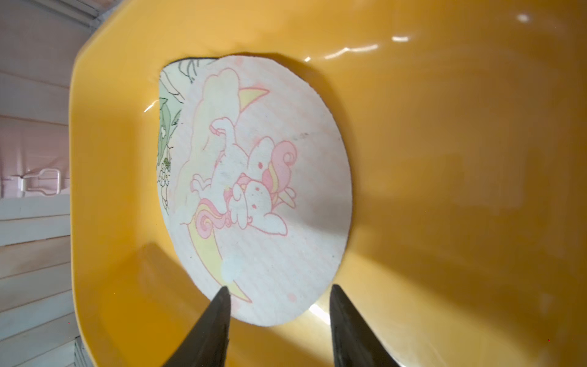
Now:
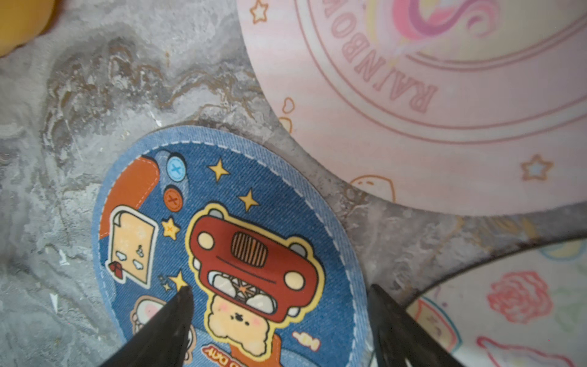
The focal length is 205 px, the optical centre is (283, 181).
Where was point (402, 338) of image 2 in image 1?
on the gripper
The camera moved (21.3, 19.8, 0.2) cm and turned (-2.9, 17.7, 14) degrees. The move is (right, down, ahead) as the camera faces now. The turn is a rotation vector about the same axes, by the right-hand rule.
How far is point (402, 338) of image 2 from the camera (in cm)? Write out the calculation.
Match in image 1: it moves with the camera, so can't triangulate
Estimated depth ≈ 6.9 cm
